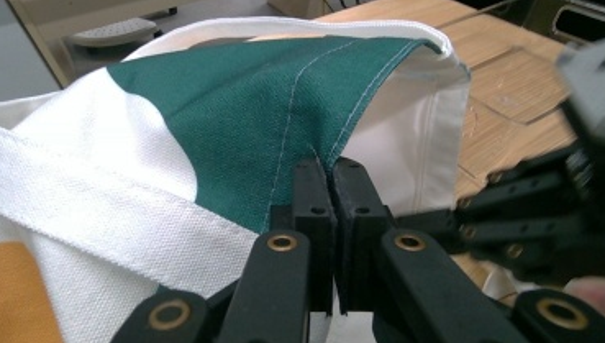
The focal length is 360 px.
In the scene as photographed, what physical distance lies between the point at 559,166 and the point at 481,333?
17.8 cm

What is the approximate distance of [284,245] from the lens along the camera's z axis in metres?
0.075

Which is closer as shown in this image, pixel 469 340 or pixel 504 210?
pixel 469 340

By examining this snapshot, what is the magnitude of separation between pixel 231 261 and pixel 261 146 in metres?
0.054

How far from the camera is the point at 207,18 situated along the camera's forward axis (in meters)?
2.002

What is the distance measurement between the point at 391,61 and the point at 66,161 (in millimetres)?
130

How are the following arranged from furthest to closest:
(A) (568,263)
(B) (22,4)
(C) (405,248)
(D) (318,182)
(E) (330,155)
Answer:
(B) (22,4), (A) (568,263), (E) (330,155), (D) (318,182), (C) (405,248)

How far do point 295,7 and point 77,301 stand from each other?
6.564 ft

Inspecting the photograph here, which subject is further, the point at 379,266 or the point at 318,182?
the point at 318,182

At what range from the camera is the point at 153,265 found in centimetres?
11.4

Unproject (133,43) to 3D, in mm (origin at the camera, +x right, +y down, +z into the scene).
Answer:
(-882, -668, 1806)

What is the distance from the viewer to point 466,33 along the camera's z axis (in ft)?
1.723

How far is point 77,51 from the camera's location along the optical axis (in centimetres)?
179.0

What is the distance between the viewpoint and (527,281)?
0.544 feet

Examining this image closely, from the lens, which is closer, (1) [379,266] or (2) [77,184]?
(1) [379,266]

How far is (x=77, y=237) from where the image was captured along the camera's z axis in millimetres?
121

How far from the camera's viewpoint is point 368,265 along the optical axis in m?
0.082

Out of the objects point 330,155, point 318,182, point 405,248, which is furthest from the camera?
point 330,155

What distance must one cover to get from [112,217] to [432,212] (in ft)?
0.532

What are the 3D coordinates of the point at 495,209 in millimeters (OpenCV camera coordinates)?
(104, 20, 195)

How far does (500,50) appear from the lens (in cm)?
50.1

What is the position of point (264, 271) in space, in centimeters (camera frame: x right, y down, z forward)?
(-0.7, 1.8, 6.5)

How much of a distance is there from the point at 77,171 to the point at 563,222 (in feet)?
0.668
